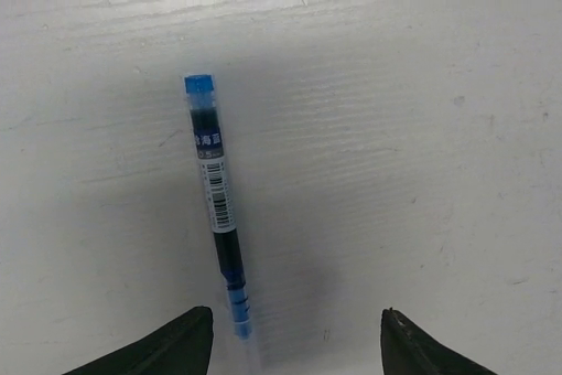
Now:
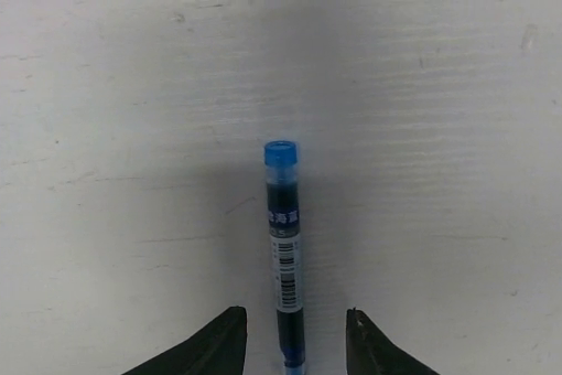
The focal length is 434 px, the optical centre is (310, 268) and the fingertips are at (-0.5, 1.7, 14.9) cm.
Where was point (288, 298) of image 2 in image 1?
[221, 217]
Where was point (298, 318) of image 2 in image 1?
[232, 237]
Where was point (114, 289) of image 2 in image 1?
[60, 234]
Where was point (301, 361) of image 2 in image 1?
[242, 283]
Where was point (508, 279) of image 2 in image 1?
[407, 186]
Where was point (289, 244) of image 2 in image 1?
[216, 164]
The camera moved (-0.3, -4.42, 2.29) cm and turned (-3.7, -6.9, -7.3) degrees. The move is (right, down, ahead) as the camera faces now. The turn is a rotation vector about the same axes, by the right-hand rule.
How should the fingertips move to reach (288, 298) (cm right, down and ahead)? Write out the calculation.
Same point in image 1: (221, 217)
Lens distortion: small
With the camera's turn undone = (221, 217) rotated by (3.7, 6.9, 7.3) degrees = (283, 182)
Parallax in y = 182 - 298 = -116 px
Pixels from centre = 182 - 268 = -86 px
Depth = (focal length × move down - pixels from centre × move ahead) / parallax = (434 × (-4.42) - (-86) × 2.29) / (-116) = (-1918.28 - (-196.94)) / (-116) = -1721.34 / (-116) = 14.8 cm
Right of the camera = (x - centre x) × depth / focal length = (288 - 310) × 14.8 / 434 = -0.8 cm
Down from the camera = (y - centre y) × depth / focal length = (298 - 268) × 14.8 / 434 = 1.0 cm
From the fingertips = (right, down, depth) - fingertips = (-0.8, 1.0, 14.8) - (-0.5, 1.7, 14.9) = (-0.3, -0.7, -0.1) cm
Is that point where the fingertips would close? yes
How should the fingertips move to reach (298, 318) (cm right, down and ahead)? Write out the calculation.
Same point in image 1: (232, 237)
Lens distortion: small
With the camera's turn undone = (232, 237) rotated by (3.7, 6.9, 7.3) degrees = (291, 203)
Parallax in y = 203 - 318 = -115 px
Pixels from centre = 203 - 268 = -65 px
Depth = (focal length × move down - pixels from centre × move ahead) / parallax = (434 × (-4.42) - (-65) × 2.29) / (-115) = (-1918.28 - (-148.85)) / (-115) = -1769.43 / (-115) = 15.4 cm
Right of the camera = (x - centre x) × depth / focal length = (298 - 310) × 15.4 / 434 = -0.4 cm
Down from the camera = (y - centre y) × depth / focal length = (318 - 268) × 15.4 / 434 = 1.8 cm
From the fingertips = (right, down, depth) - fingertips = (-0.4, 1.8, 15.4) - (-0.5, 1.7, 14.9) = (0.1, 0.1, 0.5) cm
Is that point where the fingertips would close? yes
